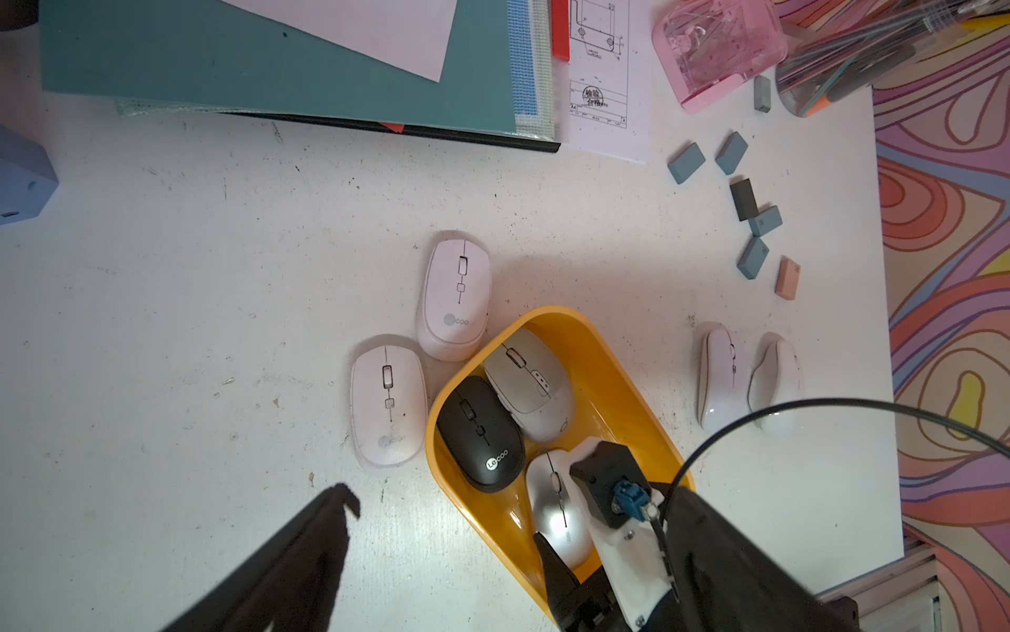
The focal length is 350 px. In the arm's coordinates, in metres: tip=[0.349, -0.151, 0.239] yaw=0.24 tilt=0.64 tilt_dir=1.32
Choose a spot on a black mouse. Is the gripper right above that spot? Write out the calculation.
Black mouse: pixel (478, 431)
Where the gripper would land: (422, 398)
Gap right in the image ≈ 0.047 m
Gap up in the image ≈ -0.027 m
Image right, in the arm's axes = (cos(yaw), sin(yaw)) = (cos(0.24), sin(0.24)) = (0.971, 0.238)
Image up, in the arm's axes = (-sin(yaw), cos(yaw)) = (-0.238, 0.971)
Move = gap right × image right + gap up × image up = 0.047 × (0.971, 0.238) + (-0.027) × (-0.238, 0.971) = (0.052, -0.015) m
New position = tip + move = (0.349, -0.151) + (0.052, -0.015) = (0.401, -0.166) m
Distance to move = √(0.052² + (-0.015)²) = 0.054 m
Lined up (within 0.02 m)? 0.054 ≥ 0.02, so no
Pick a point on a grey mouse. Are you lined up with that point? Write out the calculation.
Grey mouse: pixel (559, 521)
Where the gripper would land: (422, 398)
Gap right in the image ≈ 0.118 m
Gap up in the image ≈ -0.103 m
Image right, in the arm's axes = (cos(yaw), sin(yaw)) = (cos(0.24), sin(0.24)) = (0.971, 0.238)
Image up, in the arm's axes = (-sin(yaw), cos(yaw)) = (-0.238, 0.971)
Move = gap right × image right + gap up × image up = 0.118 × (0.971, 0.238) + (-0.103) × (-0.238, 0.971) = (0.139, -0.072) m
New position = tip + move = (0.349, -0.151) + (0.139, -0.072) = (0.488, -0.223) m
Distance to move = √(0.139² + (-0.072)²) = 0.157 m
Lined up (within 0.02 m)? 0.157 ≥ 0.02, so no
